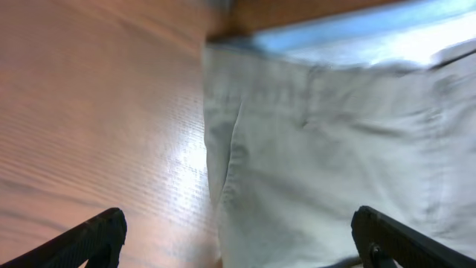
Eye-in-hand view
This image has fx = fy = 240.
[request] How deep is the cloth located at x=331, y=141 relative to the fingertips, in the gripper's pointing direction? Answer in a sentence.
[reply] Measured along the approach axis, the fingertips are short of the cloth located at x=331, y=141 by 0.134 meters.
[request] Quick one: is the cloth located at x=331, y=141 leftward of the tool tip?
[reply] no
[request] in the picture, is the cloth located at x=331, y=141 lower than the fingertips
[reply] No.
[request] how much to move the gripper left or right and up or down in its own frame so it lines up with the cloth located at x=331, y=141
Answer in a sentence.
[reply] The sideways and vertical offset from the gripper's axis to the cloth located at x=331, y=141 is 0.088 meters right and 0.035 meters down.
